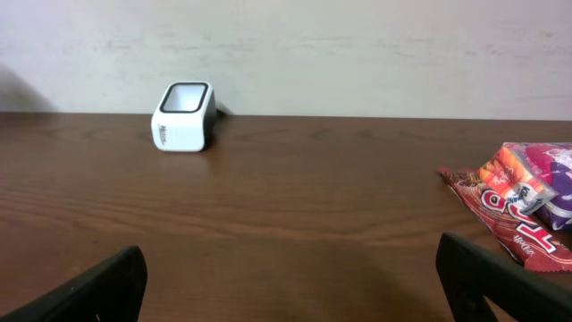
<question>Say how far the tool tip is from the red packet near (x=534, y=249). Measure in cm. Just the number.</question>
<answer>30.8</answer>
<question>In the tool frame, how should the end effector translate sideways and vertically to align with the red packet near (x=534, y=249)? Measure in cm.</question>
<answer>right 24.1; down 12.2</answer>
